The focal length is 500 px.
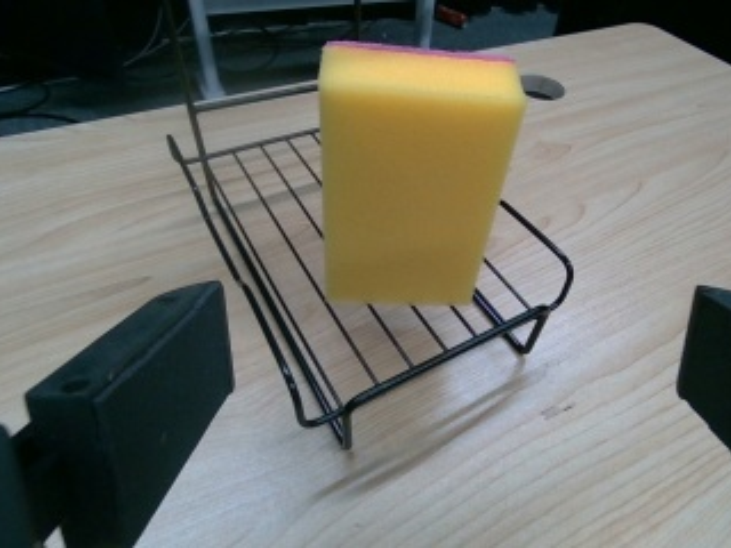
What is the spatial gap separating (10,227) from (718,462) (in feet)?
1.34

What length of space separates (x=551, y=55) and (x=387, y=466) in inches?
18.43

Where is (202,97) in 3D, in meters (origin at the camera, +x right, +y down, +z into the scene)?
(-0.515, -0.563, 1.618)

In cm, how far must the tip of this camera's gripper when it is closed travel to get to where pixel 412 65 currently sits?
9.5

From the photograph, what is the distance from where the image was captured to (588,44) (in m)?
0.54

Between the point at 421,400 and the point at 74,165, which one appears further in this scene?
the point at 74,165

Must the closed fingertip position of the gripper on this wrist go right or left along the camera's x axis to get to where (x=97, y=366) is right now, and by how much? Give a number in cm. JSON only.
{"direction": "left", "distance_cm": 5.3}

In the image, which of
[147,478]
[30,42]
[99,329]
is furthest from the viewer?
[30,42]

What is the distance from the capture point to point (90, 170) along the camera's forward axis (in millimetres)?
351

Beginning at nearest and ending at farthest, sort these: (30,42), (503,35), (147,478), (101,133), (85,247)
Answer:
1. (147,478)
2. (85,247)
3. (101,133)
4. (30,42)
5. (503,35)

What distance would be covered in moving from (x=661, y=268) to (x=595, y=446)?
0.14 m

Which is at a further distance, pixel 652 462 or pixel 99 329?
pixel 99 329

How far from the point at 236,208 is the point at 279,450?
0.17 meters

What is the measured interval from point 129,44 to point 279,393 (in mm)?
1828

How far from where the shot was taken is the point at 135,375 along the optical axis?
68 mm

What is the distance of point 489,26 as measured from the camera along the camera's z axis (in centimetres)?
200.5

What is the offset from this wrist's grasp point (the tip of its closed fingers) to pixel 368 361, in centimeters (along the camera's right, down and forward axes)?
(-1.6, 3.8, 14.5)

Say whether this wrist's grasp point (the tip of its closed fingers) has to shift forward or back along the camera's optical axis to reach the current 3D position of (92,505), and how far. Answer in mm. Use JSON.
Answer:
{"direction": "back", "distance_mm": 48}

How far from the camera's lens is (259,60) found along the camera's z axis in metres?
1.81

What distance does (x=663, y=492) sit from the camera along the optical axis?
214mm

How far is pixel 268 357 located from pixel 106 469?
196 millimetres

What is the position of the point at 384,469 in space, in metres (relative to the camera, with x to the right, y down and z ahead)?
(0.009, 0.087, 0.221)

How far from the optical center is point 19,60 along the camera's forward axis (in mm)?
1649

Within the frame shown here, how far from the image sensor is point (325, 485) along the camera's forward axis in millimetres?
216

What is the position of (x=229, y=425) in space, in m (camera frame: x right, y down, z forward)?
(-0.062, 0.070, 0.232)

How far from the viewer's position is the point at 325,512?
0.21m

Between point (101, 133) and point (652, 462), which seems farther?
point (101, 133)
